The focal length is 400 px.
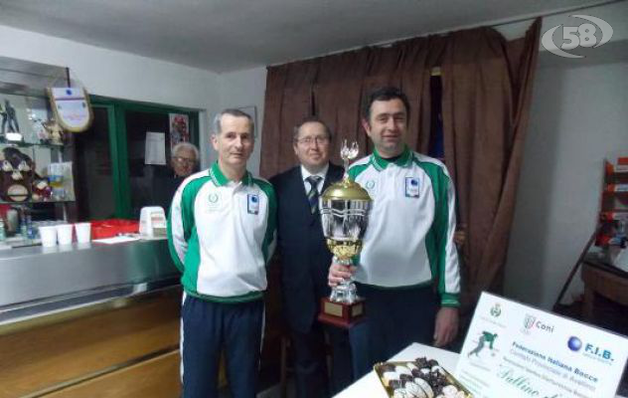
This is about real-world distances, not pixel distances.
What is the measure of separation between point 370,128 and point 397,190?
260 mm

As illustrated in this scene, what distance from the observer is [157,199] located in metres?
3.12

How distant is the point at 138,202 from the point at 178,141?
0.68m

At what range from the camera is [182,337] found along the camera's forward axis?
5.31ft

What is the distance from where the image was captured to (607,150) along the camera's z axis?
2496 mm

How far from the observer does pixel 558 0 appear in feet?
6.99

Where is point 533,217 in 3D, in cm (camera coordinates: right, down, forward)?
(150, 13, 273)

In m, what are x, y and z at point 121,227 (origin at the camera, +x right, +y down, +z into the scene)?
(-0.91, 0.13, 1.89)

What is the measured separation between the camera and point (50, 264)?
1.48m

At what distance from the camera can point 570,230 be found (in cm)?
262

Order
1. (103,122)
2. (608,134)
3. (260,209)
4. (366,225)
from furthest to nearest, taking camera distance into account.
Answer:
(103,122) > (608,134) > (260,209) > (366,225)

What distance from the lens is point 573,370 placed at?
77 centimetres

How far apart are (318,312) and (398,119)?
873 mm

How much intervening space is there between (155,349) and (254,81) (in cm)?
252

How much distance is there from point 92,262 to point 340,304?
3.29 feet

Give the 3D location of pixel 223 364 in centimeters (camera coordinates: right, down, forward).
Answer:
(-48, 87, 211)

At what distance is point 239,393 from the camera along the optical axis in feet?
5.35

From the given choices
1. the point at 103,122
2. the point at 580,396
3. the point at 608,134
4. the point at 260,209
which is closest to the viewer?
the point at 580,396

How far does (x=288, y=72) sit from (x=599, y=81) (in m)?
2.16

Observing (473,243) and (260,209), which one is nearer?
(260,209)

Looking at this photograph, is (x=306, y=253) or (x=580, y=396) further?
(x=306, y=253)

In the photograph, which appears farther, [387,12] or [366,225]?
[387,12]

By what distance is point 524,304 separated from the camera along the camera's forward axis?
859 millimetres
